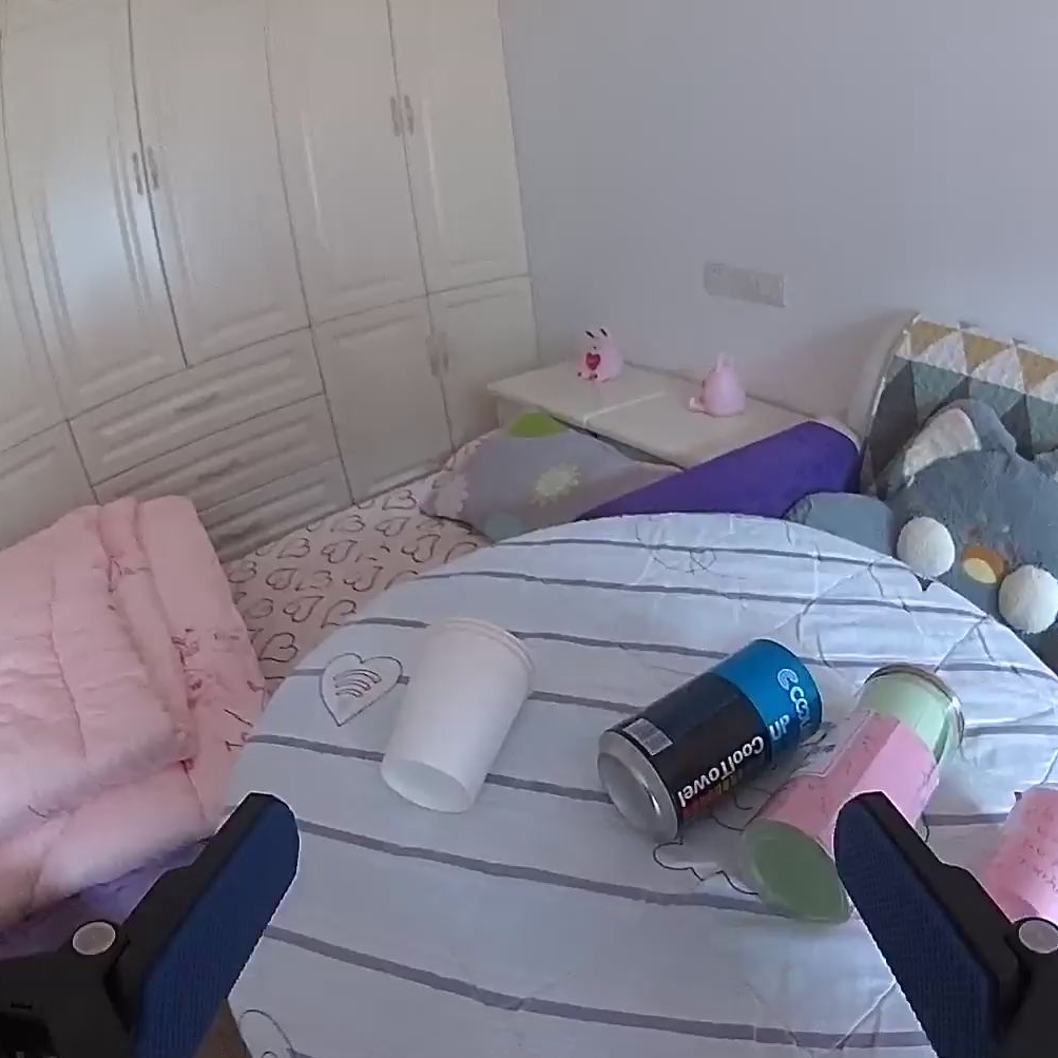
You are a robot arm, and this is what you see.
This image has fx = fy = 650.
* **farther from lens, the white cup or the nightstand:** The nightstand
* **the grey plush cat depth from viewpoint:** 29 inches
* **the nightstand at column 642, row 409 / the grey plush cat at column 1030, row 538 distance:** 40 inches
